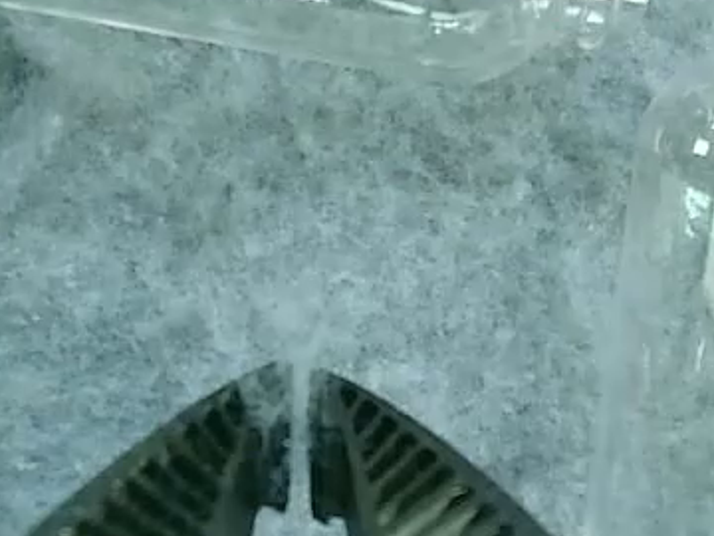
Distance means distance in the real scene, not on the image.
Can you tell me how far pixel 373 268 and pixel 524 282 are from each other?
1.15 inches

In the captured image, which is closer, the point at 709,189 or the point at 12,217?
the point at 12,217

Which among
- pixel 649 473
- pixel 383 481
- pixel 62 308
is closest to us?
pixel 383 481

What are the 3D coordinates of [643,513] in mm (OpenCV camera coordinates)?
(51, 44, 163)

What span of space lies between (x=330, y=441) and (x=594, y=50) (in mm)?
106

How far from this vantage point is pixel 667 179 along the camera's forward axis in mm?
178

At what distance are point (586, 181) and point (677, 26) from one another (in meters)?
0.043

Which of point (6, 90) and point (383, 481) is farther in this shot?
point (6, 90)

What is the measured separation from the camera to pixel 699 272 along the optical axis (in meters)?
0.176

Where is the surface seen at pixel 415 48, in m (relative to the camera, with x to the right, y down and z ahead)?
(0.011, -0.042, 0.169)

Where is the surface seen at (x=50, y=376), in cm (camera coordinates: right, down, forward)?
(-4.8, 1.7, 14.0)

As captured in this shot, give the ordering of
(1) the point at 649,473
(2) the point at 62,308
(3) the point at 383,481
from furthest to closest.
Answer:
(1) the point at 649,473
(2) the point at 62,308
(3) the point at 383,481

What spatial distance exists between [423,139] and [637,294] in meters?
0.051

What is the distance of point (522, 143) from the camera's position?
0.171 metres

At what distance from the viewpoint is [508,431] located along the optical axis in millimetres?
159

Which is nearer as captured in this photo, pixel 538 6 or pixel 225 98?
pixel 225 98

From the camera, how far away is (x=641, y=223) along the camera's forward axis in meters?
0.175

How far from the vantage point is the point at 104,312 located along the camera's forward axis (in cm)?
14.4

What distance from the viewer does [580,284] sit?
6.63 inches

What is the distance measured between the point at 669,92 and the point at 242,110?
0.292ft

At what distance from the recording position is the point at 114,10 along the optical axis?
6.09 inches

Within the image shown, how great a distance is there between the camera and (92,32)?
0.502 ft

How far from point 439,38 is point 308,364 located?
0.223ft
